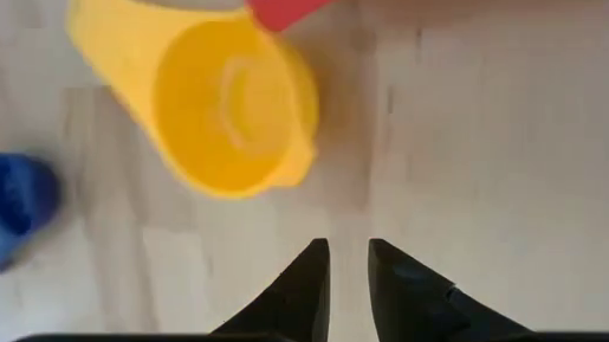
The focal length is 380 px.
<question>So how far away from us is pixel (17, 225) in this picture? In inches, please. Leave out the unit.</question>
<answer>9.5</answer>
<question>Which one is deeper in the image, pixel (434, 278) or pixel (565, 249)?</question>
<answer>pixel (565, 249)</answer>
<question>Not the pixel distance, the real one: how far is pixel (594, 141) from pixel (530, 84)? In inches, please. Leave out the unit.</question>
<answer>1.1</answer>
<question>I want to know how far pixel (233, 309) is from the camera. In inches, please. Leave out the unit.</question>
<answer>8.1</answer>
<question>Let me know the depth of pixel (299, 309). In inches, please. Leave out the unit.</question>
<answer>2.5</answer>
<question>I want to know how far pixel (530, 84) is from the camera. In inches, please. Leave out the unit.</question>
<answer>5.0</answer>
